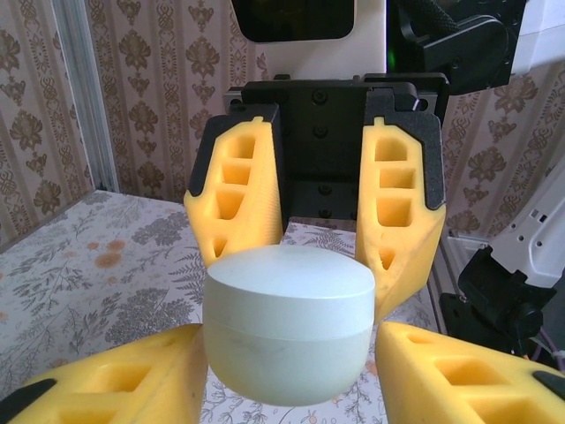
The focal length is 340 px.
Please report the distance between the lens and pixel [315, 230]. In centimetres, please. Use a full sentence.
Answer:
Pixel [315, 230] lies at roughly 69.5 centimetres from the camera.
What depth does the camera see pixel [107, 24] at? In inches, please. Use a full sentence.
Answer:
The camera sees pixel [107, 24] at a depth of 25.9 inches.
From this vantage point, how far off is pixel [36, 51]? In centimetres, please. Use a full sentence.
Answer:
The z-distance from the camera to pixel [36, 51] is 61.2 centimetres.
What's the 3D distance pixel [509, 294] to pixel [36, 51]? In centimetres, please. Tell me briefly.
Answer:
Straight-line distance, pixel [509, 294] to pixel [36, 51]: 82.6 centimetres.
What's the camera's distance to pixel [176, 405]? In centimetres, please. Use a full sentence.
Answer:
The distance between the lens and pixel [176, 405] is 6.4 centimetres.
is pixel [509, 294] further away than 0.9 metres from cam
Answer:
no
